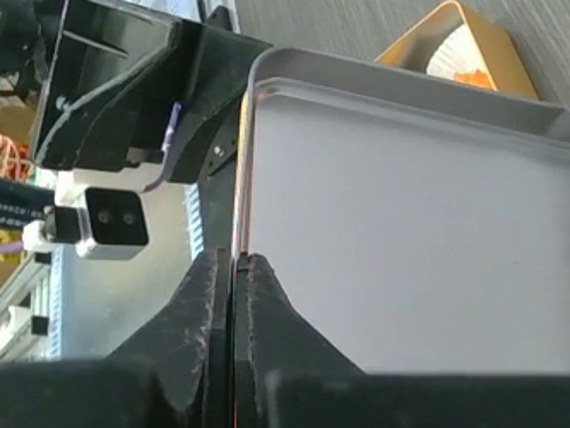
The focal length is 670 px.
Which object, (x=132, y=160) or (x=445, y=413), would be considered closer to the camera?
(x=445, y=413)

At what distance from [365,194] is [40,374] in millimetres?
160

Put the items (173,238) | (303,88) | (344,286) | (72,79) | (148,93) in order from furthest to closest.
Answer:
(173,238) > (148,93) > (72,79) > (303,88) > (344,286)

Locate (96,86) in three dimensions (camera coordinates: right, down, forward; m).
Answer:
(-0.103, -0.070, 0.359)

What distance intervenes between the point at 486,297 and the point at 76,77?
0.872 feet

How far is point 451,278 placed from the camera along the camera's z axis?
186 mm

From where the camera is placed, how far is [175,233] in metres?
0.732

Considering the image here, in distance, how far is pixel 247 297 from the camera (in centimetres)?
11.3

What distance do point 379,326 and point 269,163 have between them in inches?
2.03

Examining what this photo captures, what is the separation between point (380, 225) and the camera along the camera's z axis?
0.613 ft

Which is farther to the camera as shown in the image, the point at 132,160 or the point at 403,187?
the point at 132,160

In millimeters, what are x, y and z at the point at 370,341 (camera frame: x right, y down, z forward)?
(21, 32, 172)

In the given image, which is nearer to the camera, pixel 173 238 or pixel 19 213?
pixel 173 238

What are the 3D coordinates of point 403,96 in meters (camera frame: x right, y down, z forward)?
(0.036, -0.036, 0.209)

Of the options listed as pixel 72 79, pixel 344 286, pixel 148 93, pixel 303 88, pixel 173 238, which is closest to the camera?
pixel 344 286

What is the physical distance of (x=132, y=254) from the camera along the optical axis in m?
0.434

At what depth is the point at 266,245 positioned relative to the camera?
171mm

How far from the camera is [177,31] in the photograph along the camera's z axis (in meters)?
0.312

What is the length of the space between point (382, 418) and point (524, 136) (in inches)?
8.01

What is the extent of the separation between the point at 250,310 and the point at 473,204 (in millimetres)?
112

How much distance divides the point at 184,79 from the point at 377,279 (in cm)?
26.1

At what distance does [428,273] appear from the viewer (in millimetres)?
185

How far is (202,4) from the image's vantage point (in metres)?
0.768
